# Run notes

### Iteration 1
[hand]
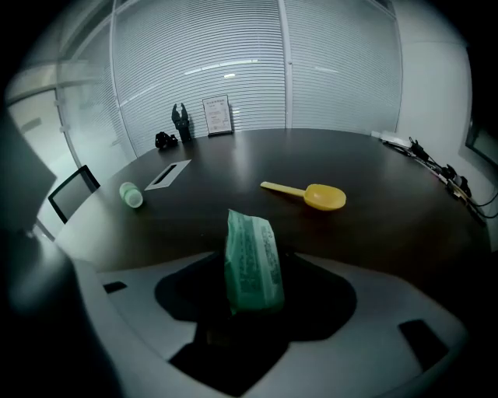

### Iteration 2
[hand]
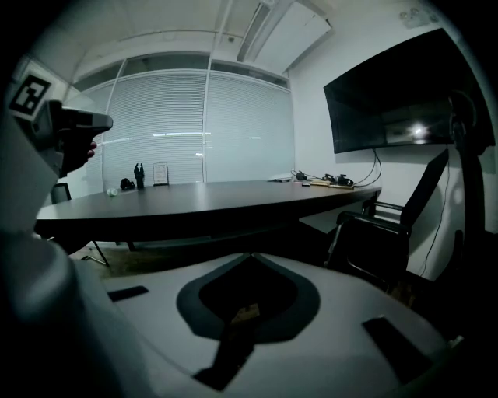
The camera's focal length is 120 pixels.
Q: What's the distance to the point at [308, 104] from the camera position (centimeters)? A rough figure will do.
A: 126
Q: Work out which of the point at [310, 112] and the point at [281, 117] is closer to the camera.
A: point at [310, 112]
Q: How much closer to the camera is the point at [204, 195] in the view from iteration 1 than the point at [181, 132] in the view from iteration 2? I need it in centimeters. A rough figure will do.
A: 91
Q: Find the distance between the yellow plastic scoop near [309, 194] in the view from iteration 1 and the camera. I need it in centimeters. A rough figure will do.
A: 15
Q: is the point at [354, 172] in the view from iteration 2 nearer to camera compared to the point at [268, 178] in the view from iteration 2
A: yes
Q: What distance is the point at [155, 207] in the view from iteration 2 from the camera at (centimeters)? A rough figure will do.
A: 23
